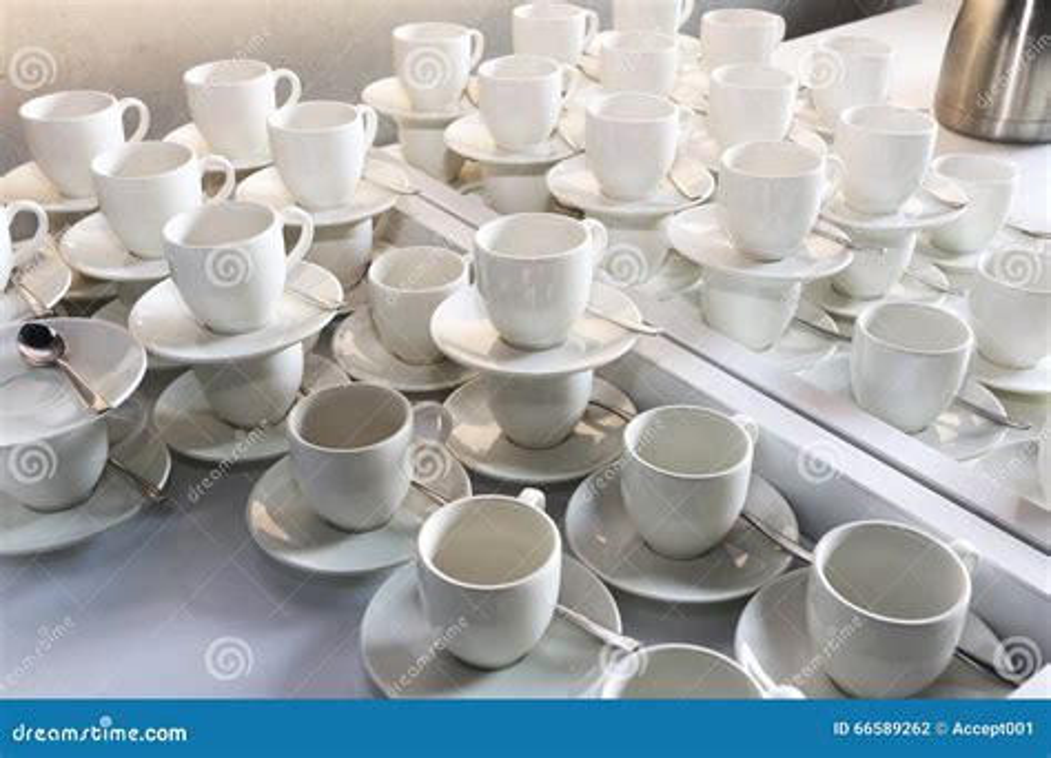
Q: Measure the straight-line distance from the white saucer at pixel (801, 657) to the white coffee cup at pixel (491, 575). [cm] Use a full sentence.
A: distance from the white saucer at pixel (801, 657) to the white coffee cup at pixel (491, 575) is roughly 16.1 cm
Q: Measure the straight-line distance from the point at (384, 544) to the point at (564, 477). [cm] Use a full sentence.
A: distance from the point at (384, 544) to the point at (564, 477) is roughly 11.5 cm
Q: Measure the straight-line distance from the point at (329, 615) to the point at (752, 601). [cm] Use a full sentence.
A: distance from the point at (329, 615) to the point at (752, 601) is roughly 22.4 cm
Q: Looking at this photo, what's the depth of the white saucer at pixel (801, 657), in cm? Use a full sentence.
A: The white saucer at pixel (801, 657) lies at roughly 84.3 cm from the camera.
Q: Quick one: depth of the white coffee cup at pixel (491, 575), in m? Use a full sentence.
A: The distance between the lens and the white coffee cup at pixel (491, 575) is 0.864 m.
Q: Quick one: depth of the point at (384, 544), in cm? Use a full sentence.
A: The point at (384, 544) lies at roughly 92.7 cm from the camera.
